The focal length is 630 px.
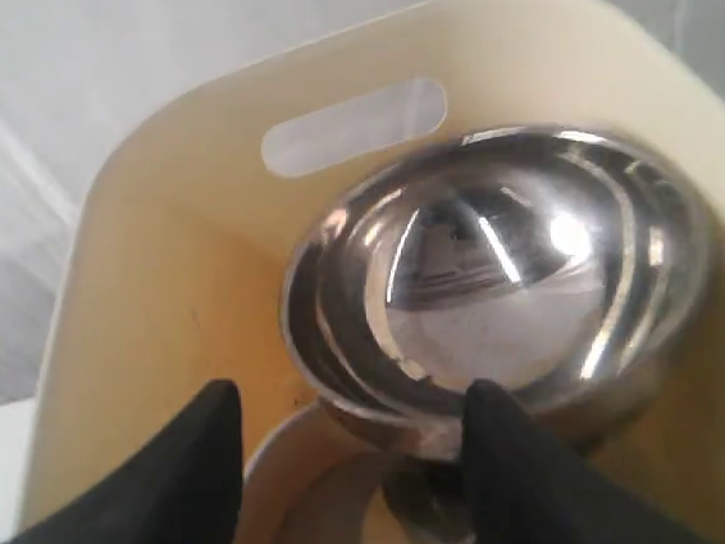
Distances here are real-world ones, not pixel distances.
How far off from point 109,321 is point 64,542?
0.137 meters

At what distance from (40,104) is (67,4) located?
54mm

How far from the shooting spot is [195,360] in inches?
9.08

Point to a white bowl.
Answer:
(308, 516)

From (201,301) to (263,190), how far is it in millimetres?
54

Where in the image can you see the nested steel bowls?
(500, 272)

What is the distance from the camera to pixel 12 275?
371mm

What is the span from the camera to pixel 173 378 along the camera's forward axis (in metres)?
0.215

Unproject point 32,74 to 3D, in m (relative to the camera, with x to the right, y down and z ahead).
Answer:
(-0.146, -0.087, 0.276)

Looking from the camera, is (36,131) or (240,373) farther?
(36,131)

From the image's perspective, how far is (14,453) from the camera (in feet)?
1.168

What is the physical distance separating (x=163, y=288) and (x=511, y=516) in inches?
6.50

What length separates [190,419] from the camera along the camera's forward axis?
97 mm

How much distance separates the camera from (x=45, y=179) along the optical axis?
321 millimetres

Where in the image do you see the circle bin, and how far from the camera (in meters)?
(155,298), 0.220 meters

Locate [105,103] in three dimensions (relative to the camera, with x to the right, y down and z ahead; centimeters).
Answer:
(-12.0, -7.9, 29.0)

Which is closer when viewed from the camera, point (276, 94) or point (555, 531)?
point (555, 531)

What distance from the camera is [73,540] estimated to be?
6.7 cm

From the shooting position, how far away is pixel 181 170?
0.782 feet

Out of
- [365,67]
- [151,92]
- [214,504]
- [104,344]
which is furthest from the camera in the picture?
[151,92]
